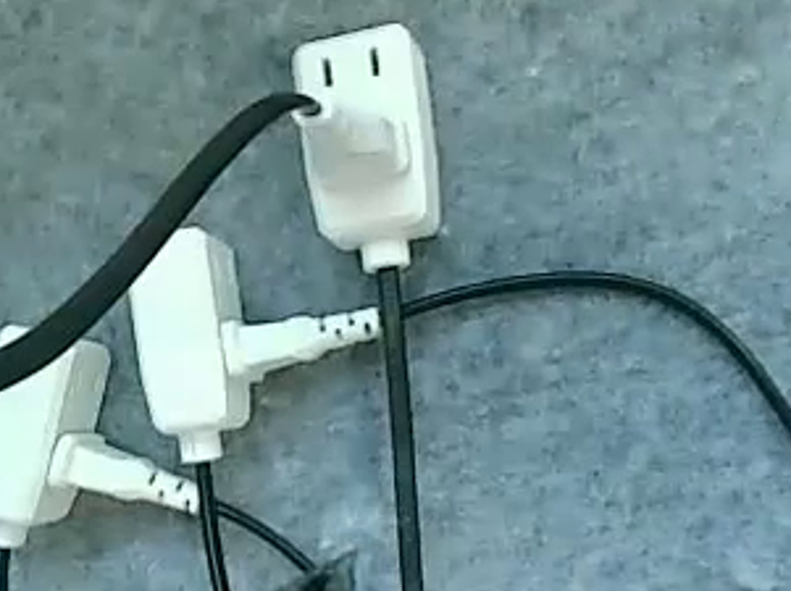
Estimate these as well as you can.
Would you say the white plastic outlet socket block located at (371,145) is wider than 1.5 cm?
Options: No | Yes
Yes
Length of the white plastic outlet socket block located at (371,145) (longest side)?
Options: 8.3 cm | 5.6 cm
5.6 cm
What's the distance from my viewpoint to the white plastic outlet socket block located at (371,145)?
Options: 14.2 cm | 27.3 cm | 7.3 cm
27.3 cm
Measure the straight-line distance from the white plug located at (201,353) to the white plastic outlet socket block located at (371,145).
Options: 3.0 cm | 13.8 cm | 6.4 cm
6.4 cm
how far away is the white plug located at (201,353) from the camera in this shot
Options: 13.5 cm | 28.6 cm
28.6 cm
